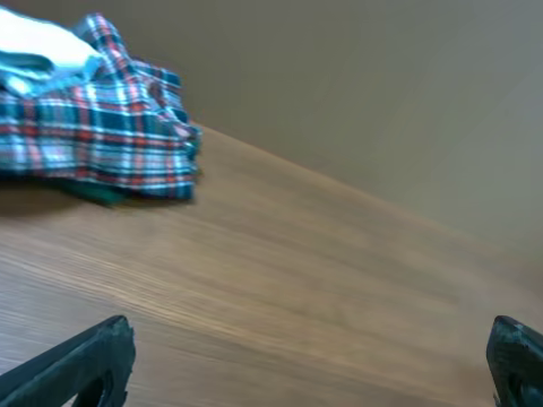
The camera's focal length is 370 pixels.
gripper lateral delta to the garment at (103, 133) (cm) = 19.0 left
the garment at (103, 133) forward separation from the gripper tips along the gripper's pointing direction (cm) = 24.9
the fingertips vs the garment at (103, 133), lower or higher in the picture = lower
